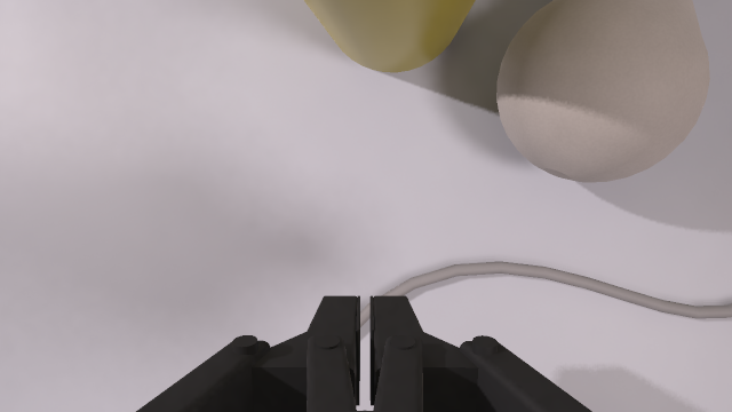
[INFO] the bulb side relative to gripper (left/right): right
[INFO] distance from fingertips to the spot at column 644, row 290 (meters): 0.106
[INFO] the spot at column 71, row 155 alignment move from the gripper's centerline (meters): 0.111 to the left and 0.034 up
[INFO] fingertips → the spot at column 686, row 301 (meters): 0.118
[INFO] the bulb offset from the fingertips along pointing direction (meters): 0.012
